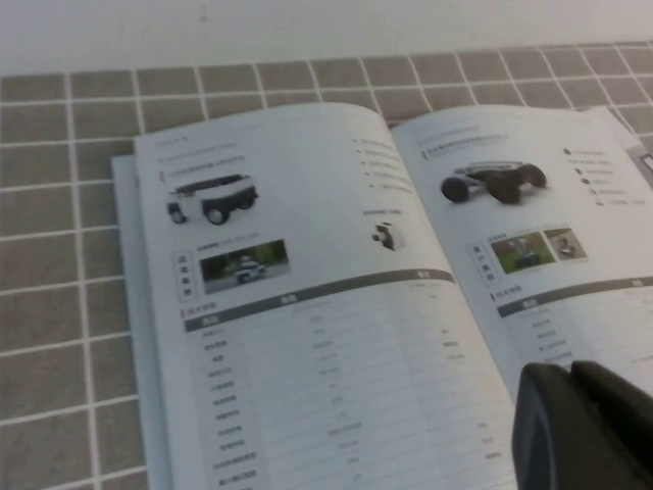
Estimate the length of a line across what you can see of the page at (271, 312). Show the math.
True size ≈ 19.2 cm
Edge pixels: (156, 326), (459, 290)
Size in the image = sqrt((459 - 156)^2 + (326 - 290)^2) = 305 px
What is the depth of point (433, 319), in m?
0.381
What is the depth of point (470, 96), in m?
0.558
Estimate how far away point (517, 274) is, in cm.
41.1
